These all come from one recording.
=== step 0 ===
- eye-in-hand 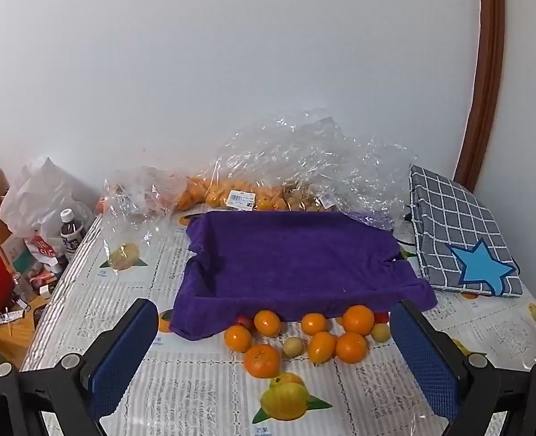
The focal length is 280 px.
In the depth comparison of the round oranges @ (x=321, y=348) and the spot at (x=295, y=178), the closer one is the round oranges @ (x=321, y=348).
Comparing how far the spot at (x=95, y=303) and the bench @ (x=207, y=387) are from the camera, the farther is the spot at (x=95, y=303).
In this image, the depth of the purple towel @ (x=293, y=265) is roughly 44.2 cm.
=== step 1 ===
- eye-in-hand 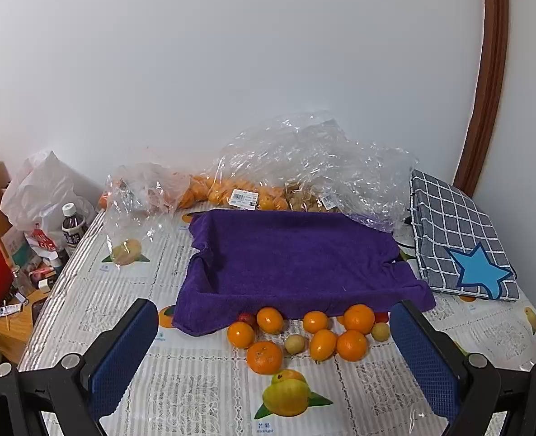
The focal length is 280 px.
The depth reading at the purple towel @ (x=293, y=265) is 44.6 cm.
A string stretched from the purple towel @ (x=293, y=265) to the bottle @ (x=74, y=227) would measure 45.8 cm.
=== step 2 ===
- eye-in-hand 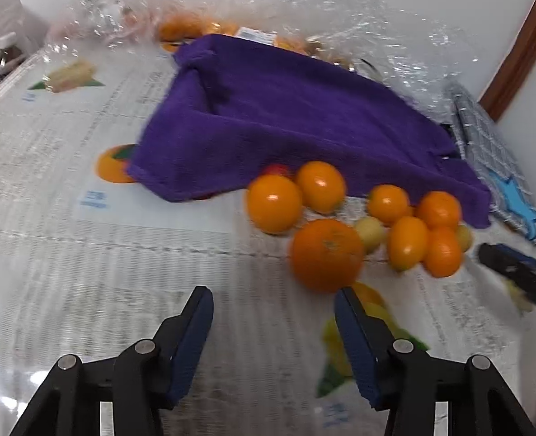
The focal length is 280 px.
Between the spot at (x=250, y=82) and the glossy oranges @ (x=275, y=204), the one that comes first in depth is the glossy oranges @ (x=275, y=204).
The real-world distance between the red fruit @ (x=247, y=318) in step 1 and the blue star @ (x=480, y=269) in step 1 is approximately 45.1 cm.
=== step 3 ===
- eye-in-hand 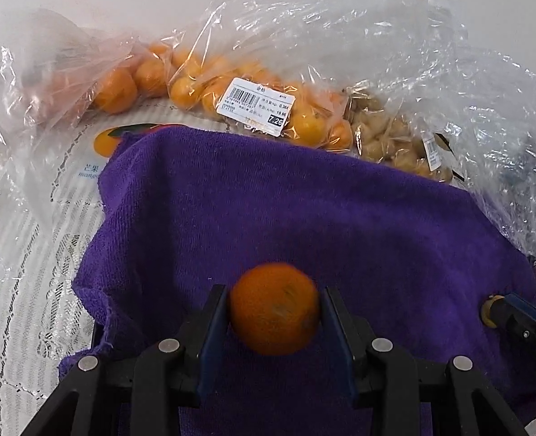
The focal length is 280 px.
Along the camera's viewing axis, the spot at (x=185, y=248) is 14.7 cm out.
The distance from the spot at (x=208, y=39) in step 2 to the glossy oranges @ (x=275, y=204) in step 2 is 23.6 cm.
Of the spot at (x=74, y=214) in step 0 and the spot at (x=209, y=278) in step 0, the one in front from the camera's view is the spot at (x=209, y=278) in step 0.
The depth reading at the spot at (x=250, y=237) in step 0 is 49.8 cm.
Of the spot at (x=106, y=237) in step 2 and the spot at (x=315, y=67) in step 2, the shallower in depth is the spot at (x=106, y=237) in step 2.
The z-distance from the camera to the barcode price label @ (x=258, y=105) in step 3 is 21.4 cm.
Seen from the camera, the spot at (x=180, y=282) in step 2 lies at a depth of 13.0 cm.
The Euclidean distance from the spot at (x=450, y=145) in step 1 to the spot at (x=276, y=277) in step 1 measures 64.8 cm.
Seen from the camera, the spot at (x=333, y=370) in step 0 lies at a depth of 29.3 cm.
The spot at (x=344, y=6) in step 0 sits 46.6 cm from the camera.
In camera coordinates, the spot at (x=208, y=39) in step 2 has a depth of 26.2 cm.
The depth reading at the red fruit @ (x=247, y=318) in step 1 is 33.5 cm.
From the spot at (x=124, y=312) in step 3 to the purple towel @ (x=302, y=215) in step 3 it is 12.5 cm.
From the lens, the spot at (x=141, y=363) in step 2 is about 6.5 cm away.
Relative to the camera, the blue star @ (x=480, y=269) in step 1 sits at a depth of 42.0 cm.
